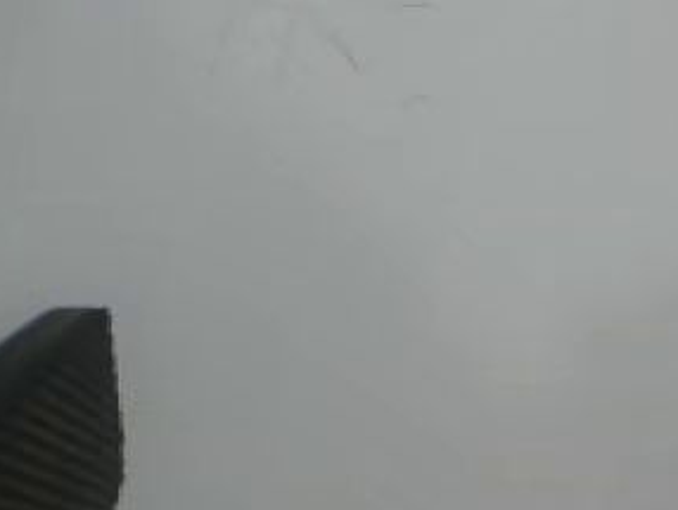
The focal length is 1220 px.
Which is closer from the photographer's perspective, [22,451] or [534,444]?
[22,451]

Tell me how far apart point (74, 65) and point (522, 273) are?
0.628ft

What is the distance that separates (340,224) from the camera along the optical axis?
0.429m

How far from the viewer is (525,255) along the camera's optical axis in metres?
0.415

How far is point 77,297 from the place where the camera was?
0.426 metres

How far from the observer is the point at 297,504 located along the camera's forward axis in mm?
383

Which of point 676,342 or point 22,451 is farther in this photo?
point 676,342

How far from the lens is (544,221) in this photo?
0.421m

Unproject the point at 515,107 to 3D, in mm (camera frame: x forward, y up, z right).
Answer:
(446, 54, 65)

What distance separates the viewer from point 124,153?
1.489ft

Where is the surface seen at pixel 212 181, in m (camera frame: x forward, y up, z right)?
(0.443, 0.026, -0.045)

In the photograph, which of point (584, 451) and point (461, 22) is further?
point (461, 22)

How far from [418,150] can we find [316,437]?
111 millimetres

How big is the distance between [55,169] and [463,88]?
0.489 ft

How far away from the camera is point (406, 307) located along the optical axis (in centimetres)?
41.0

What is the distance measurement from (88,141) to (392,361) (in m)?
0.143

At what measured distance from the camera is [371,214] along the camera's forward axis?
430mm

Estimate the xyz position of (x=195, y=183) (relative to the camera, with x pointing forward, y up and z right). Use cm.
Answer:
(44.3, 2.6, -5.0)

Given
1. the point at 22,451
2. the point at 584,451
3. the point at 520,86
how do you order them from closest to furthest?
the point at 22,451
the point at 584,451
the point at 520,86

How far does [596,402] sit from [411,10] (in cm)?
17.6

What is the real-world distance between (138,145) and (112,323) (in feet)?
0.232

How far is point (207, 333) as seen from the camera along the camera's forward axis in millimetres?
414

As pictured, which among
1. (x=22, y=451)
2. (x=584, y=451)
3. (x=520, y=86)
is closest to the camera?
(x=22, y=451)
